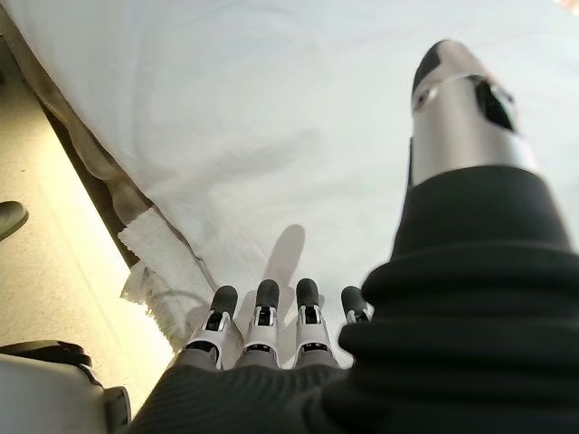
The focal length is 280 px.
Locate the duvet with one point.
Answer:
[272,136]

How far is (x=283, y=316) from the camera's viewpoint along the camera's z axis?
18.4 centimetres

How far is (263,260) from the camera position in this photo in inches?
7.25

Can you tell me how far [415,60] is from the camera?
15.9cm

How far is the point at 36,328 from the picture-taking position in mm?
357

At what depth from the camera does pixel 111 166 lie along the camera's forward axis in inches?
11.25

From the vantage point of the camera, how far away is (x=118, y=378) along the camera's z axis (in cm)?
35.6

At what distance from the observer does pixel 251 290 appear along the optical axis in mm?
190
